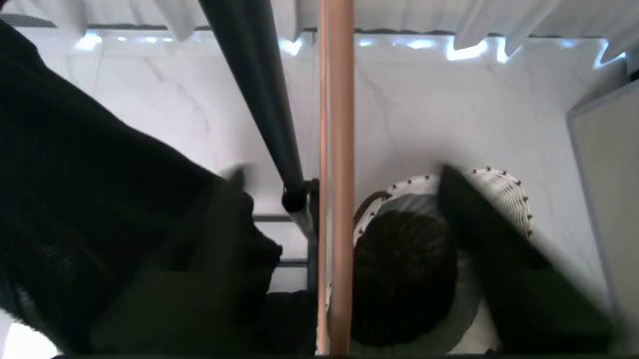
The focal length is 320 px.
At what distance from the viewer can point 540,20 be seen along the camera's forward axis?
1019mm

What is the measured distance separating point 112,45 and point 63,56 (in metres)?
0.183

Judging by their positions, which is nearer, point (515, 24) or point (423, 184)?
point (423, 184)

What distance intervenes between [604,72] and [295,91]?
3.682ft

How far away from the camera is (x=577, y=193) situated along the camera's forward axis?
1074 millimetres

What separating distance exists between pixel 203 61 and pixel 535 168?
1.224 meters

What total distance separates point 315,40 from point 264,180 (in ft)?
1.807

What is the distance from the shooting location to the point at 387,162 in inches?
43.06

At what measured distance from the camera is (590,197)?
1054 mm

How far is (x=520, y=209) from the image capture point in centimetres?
63.0

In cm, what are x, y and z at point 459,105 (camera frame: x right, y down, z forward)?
(50.0, -26.8, 113.5)

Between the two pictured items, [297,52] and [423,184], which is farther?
[297,52]

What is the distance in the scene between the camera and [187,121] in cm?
112.6

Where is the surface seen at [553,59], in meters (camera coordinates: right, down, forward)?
(0.861, -0.446, 1.168)

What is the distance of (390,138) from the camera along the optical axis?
1.111 meters

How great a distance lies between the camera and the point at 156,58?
46.38 inches

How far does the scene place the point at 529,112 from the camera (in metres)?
1.129

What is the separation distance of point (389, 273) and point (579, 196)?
2.304ft

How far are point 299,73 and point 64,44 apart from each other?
887 mm

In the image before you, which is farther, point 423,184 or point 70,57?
point 70,57

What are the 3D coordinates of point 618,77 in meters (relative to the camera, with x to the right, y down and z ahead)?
(1.081, -0.375, 1.151)
